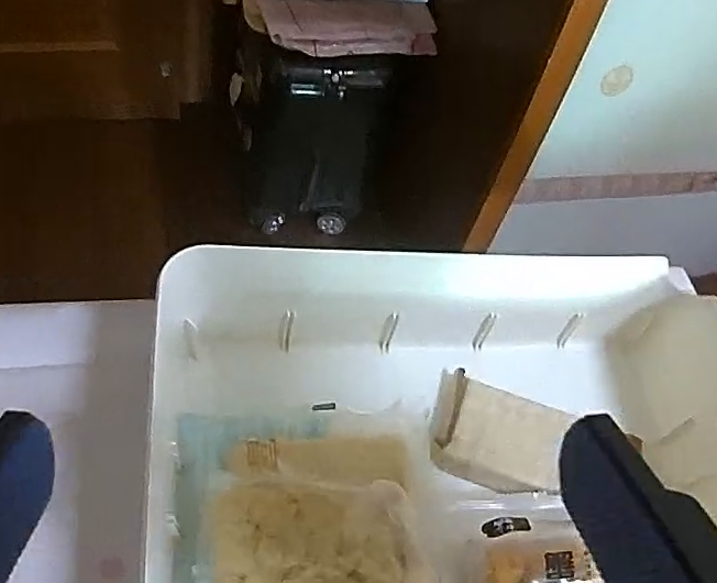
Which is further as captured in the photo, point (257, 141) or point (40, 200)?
point (40, 200)

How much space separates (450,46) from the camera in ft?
3.16

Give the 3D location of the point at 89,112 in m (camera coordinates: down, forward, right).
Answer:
(-0.380, 1.338, -0.575)

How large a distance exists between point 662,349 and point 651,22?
53.7cm

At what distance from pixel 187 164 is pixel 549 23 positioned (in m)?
0.84

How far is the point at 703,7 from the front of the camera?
748 mm

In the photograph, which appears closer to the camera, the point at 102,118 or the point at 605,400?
the point at 605,400

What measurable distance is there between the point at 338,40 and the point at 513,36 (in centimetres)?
27.0

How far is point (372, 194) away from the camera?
1.26 m

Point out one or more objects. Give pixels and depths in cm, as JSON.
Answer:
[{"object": "white tray", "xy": [359, 296], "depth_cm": 36.3}, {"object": "tan packet", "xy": [507, 444], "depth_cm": 37.1}]

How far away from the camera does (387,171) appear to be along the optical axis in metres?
1.24

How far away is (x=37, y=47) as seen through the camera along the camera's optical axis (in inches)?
46.43

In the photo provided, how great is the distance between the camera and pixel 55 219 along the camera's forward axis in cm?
119.1

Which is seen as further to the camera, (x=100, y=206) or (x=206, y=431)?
(x=100, y=206)

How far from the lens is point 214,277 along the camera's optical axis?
33.4cm

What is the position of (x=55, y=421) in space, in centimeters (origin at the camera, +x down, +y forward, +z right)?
(7.4, 34.3, -16.5)

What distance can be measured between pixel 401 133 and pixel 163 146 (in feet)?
1.69

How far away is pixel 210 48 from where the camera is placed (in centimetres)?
129.5
